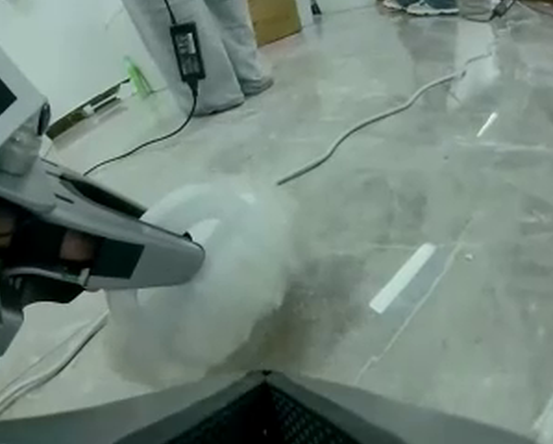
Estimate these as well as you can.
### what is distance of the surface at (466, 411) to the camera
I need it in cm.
13.9 cm

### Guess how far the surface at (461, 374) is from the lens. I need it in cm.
15.8 cm

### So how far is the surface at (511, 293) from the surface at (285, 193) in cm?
26.4 cm

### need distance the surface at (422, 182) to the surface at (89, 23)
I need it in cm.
212.0 cm

